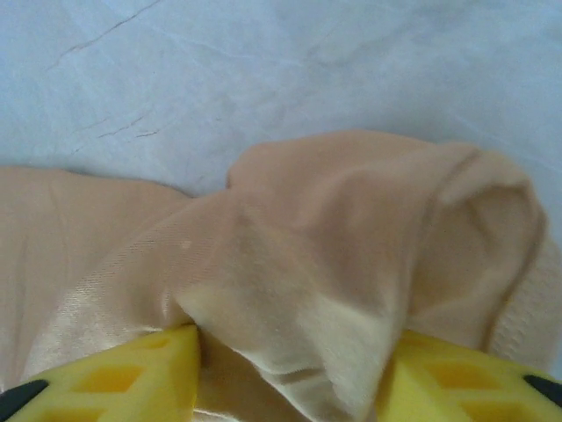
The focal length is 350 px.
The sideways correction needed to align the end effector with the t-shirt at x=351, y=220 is 1.6 centimetres right.
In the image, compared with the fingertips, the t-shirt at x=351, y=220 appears higher.
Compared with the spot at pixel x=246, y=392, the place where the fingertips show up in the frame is higher.
